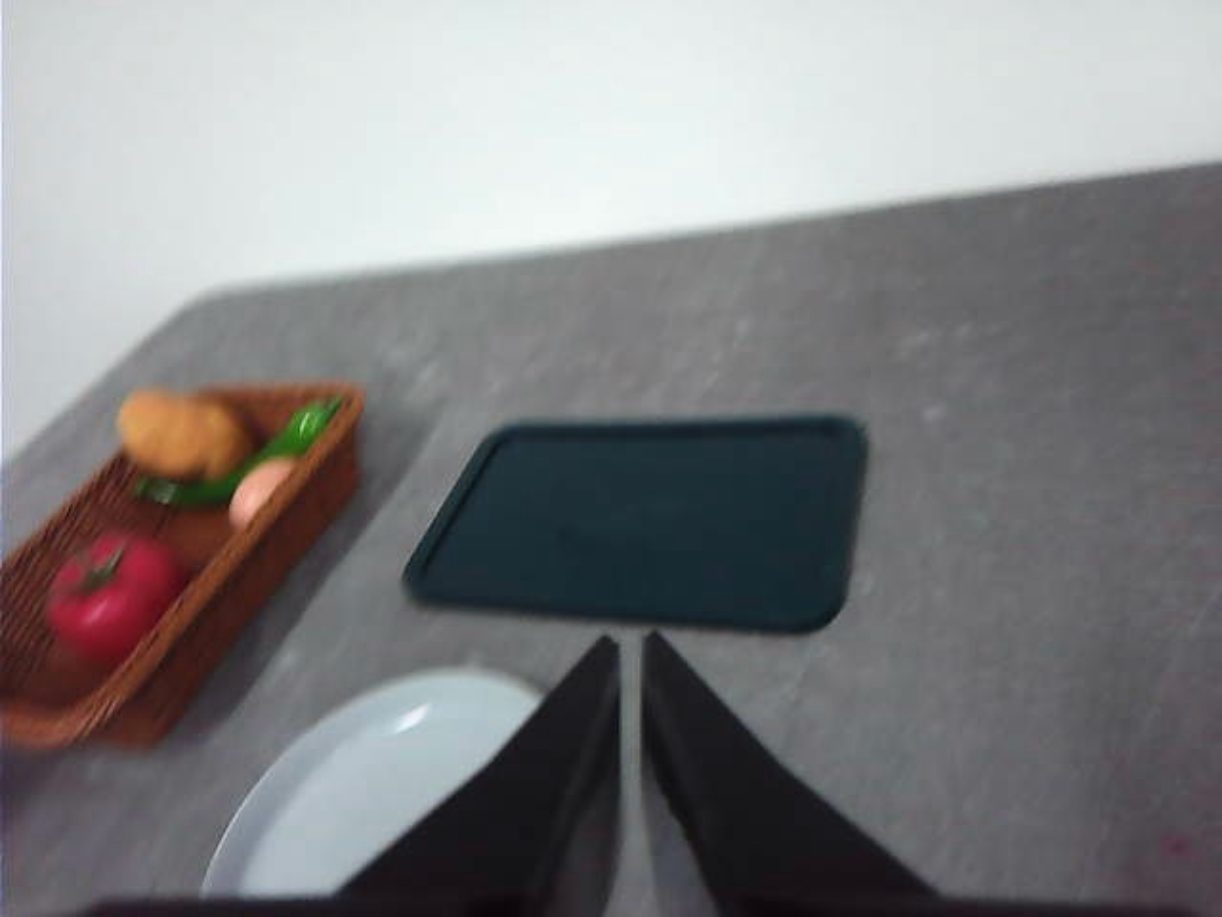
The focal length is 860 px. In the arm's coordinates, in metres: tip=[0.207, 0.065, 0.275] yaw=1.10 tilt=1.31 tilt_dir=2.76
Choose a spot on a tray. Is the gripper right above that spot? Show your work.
Tray: pixel (73, 715)
Spot straight below the gripper: below the image
Offset right in the image ≈ -0.350 m
Offset up in the image ≈ 0.189 m
Image right, in the arm's axes = (cos(yaw), sin(yaw)) = (cos(1.10), sin(1.10)) = (0.454, 0.891)
Image up, in the arm's axes = (-sin(yaw), cos(yaw)) = (-0.891, 0.454)
Move = offset right × image right + offset up × image up = -0.350 × (0.454, 0.891) + 0.189 × (-0.891, 0.454) = (-0.327, -0.226) m
Target = tip + move = (0.207, 0.065) + (-0.327, -0.226) = (-0.120, -0.161) m
Distance to move = √((-0.327)² + (-0.226)²) = 0.397 m
Lined up (within 0.02 m)? 0.397 ≥ 0.02, so no
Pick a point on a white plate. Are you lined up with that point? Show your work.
White plate: pixel (401, 746)
Spot straight below the gripper: below the image
Offset right in the image ≈ -0.197 m
Offset up in the image ≈ 0.182 m
Image right, in the arm's axes = (cos(yaw), sin(yaw)) = (cos(1.10), sin(1.10)) = (0.454, 0.891)
Image up, in the arm's axes = (-sin(yaw), cos(yaw)) = (-0.891, 0.454)
Move = offset right × image right + offset up × image up = -0.197 × (0.454, 0.891) + 0.182 × (-0.891, 0.454) = (-0.252, -0.093) m
Target = tip + move = (0.207, 0.065) + (-0.252, -0.093) = (-0.045, -0.028) m
Distance to move = √((-0.252)² + (-0.093)²) = 0.269 m
Lined up (within 0.02 m)? 0.269 ≥ 0.02, so no
